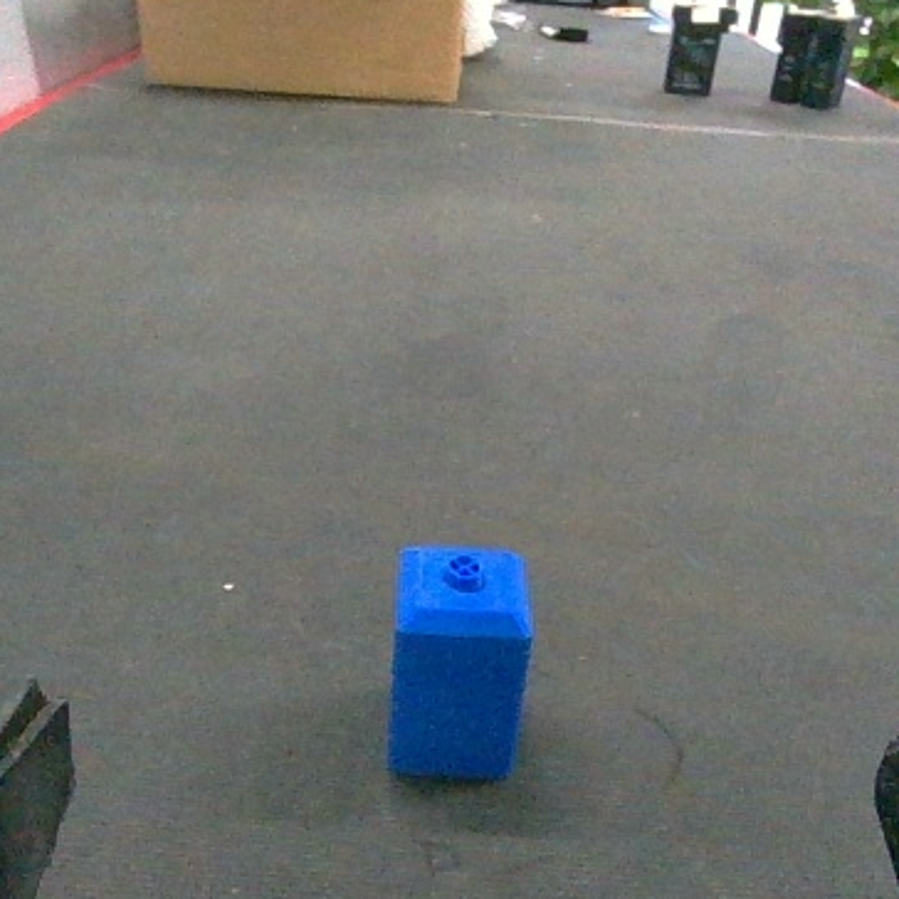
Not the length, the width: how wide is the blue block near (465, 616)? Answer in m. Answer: ~0.04 m
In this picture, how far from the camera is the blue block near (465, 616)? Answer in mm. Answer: ~322 mm
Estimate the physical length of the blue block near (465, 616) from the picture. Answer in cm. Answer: ~8 cm
